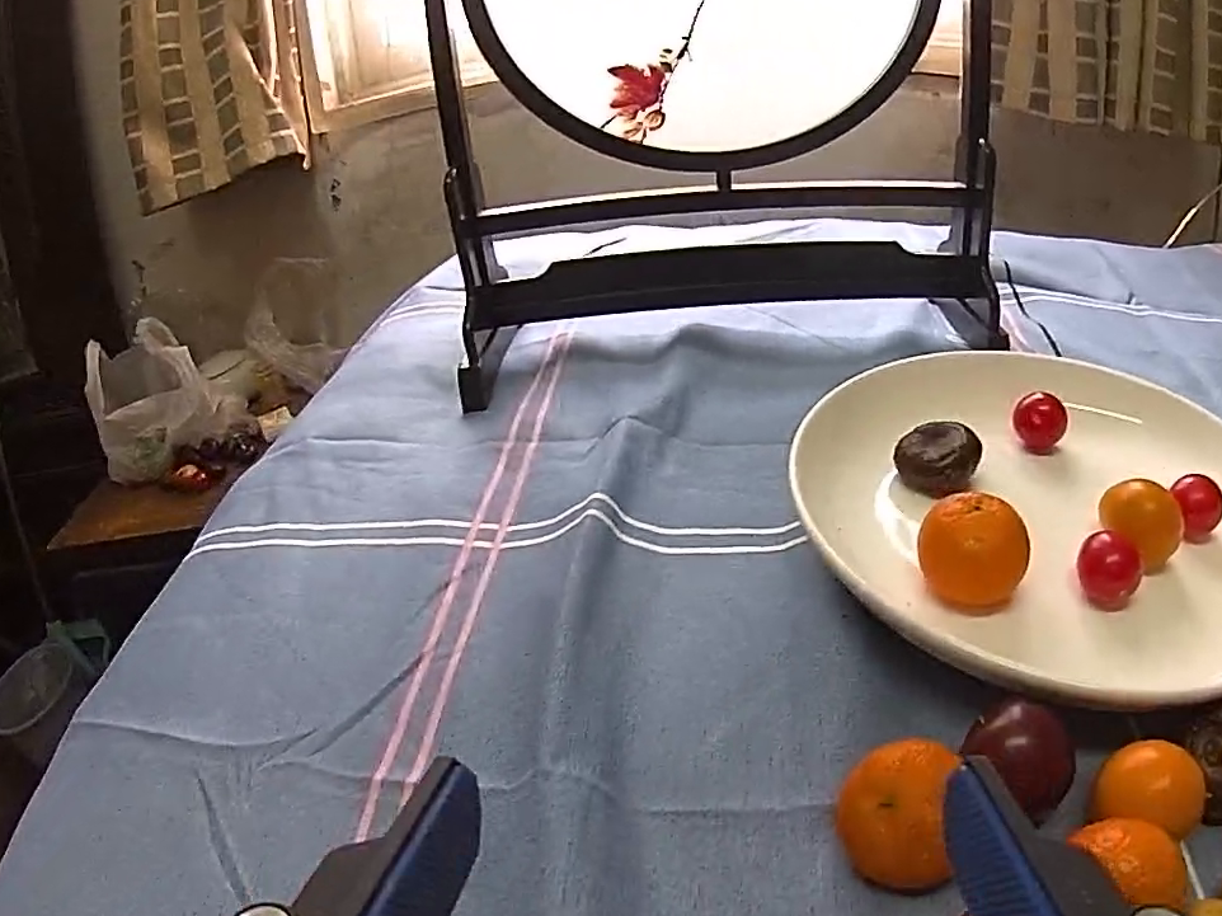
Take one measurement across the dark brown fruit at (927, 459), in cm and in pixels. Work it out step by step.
Actual span ≈ 4.2 cm
Endpoints: (893, 459), (980, 459)
Apparent span = 980 − 893 = 87 px
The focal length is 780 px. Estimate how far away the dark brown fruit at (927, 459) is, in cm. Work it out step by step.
Depth = focal length × actual span ÷ apparent span = 780 × 4.2 ÷ 87 = 37.7 cm
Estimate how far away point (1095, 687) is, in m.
0.229
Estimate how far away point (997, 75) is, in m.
0.861
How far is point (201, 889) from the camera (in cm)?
21.5
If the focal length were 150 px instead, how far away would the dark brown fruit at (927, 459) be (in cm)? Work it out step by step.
Depth = focal length × actual span ÷ apparent span = 150 × 4.2 ÷ 87 = 7.2 cm
